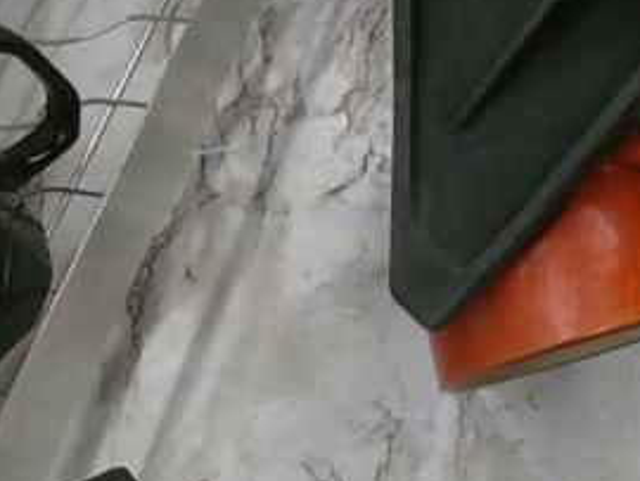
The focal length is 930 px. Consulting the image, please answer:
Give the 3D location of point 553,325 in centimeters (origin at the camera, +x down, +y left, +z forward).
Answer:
(1.6, -4.3, 16.8)

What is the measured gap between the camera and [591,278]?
167 mm

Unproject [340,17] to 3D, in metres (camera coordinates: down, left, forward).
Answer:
(-0.093, -0.010, 0.412)

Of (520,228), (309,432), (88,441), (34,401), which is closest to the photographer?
(520,228)

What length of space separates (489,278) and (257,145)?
22.9 centimetres

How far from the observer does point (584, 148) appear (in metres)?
0.163

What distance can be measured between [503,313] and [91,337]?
0.159 metres

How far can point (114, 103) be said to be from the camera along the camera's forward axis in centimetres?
41.6

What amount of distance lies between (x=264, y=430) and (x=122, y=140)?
0.147 m

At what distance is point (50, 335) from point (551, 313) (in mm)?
161

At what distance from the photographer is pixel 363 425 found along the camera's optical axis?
0.313 meters

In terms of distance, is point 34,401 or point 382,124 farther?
point 382,124

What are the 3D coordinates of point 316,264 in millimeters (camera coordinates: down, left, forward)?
(9, 1, 351)

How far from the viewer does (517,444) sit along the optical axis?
296mm

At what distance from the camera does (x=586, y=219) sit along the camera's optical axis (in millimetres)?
170

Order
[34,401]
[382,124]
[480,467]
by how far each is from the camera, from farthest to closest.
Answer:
[382,124] > [480,467] > [34,401]

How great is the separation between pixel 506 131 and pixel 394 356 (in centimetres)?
16.4

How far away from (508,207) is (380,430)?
0.159m

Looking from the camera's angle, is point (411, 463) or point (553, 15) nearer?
point (553, 15)

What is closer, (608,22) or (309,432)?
(608,22)

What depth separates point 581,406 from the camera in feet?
0.972

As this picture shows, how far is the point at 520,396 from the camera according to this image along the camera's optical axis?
0.304 metres

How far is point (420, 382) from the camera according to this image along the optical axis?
0.316m
